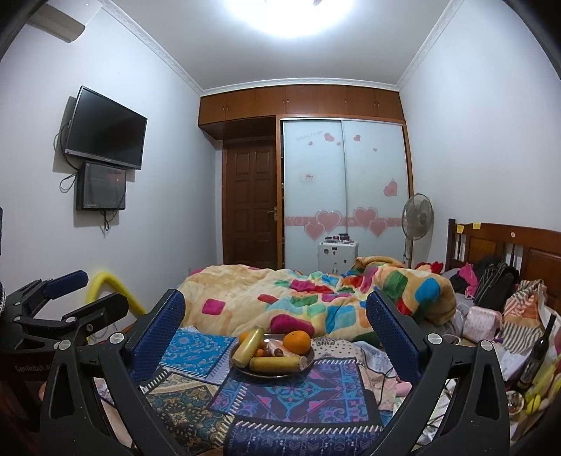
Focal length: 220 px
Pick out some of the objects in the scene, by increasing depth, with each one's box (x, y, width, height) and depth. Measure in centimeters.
- blue patterned cloth: [211, 358, 158, 66], 32.0 cm
- yellow corn cob: [249, 356, 57, 18], 36.5 cm
- yellow corn cob: [232, 327, 32, 41], 40.0 cm
- dark round plate: [230, 334, 85, 46], 43.1 cm
- orange fruit: [283, 330, 28, 26], 44.2 cm
- blue patterned cloth: [160, 328, 77, 50], 45.3 cm
- colorful patchwork blanket: [178, 257, 278, 88], 86.9 cm
- standing electric fan: [401, 193, 33, 75], 161.1 cm

